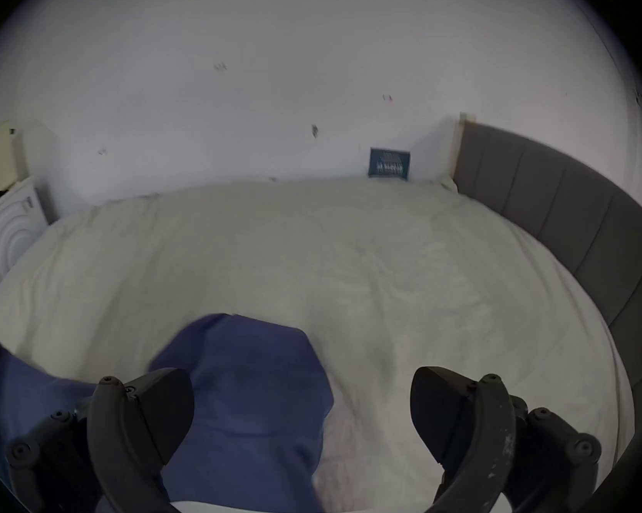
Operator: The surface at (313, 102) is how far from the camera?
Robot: Close to 0.663 meters.
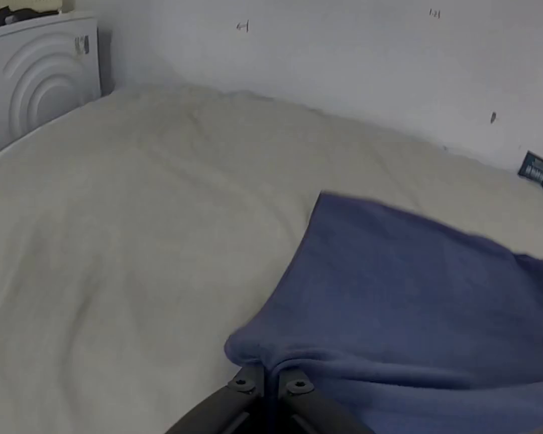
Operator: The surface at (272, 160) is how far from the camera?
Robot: Close to 0.542 meters.
